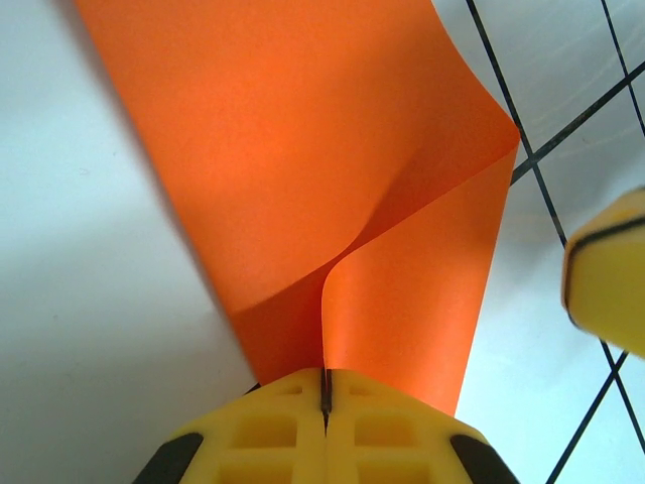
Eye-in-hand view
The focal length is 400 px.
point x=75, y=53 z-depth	8 centimeters.
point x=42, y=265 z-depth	7 centimeters.
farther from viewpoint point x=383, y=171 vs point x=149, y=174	Point x=383, y=171.
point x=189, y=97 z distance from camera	8 centimeters.
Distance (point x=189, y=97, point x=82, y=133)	2 centimeters.
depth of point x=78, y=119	7 centimeters.
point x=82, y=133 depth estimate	8 centimeters.
